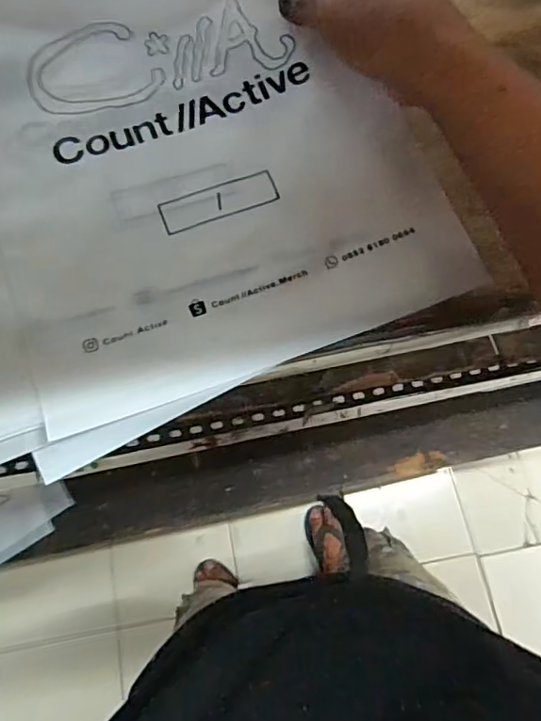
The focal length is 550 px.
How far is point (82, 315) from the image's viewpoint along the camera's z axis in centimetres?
30.9

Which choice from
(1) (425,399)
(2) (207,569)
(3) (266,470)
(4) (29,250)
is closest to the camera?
(4) (29,250)

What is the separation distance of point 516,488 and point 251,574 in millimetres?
741

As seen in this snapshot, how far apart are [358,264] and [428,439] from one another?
2.680 feet

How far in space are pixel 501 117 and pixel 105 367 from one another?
9.80 inches

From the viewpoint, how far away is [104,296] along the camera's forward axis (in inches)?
12.41

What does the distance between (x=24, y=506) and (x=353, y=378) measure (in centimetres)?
65.5

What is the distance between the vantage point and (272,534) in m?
1.459

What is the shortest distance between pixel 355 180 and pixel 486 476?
55.44 inches

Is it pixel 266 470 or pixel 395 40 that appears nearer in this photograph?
pixel 395 40

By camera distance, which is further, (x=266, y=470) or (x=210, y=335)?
(x=266, y=470)

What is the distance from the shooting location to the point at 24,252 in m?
0.315

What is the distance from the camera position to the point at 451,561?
4.824 feet

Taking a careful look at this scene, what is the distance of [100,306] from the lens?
12.32 inches

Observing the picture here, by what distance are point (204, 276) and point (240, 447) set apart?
742mm

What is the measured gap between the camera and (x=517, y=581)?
143.2cm

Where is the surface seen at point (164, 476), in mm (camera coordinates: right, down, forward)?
(-198, 213, 1025)

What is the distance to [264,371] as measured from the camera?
0.311m

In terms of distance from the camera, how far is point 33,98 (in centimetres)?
34.3

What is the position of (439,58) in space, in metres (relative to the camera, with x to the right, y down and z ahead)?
(0.088, -0.158, 0.277)

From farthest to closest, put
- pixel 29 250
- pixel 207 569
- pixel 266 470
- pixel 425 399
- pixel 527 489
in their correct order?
1. pixel 527 489
2. pixel 207 569
3. pixel 266 470
4. pixel 425 399
5. pixel 29 250

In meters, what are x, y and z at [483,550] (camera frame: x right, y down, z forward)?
(0.540, 0.480, 1.503)

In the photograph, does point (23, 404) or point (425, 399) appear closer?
point (23, 404)
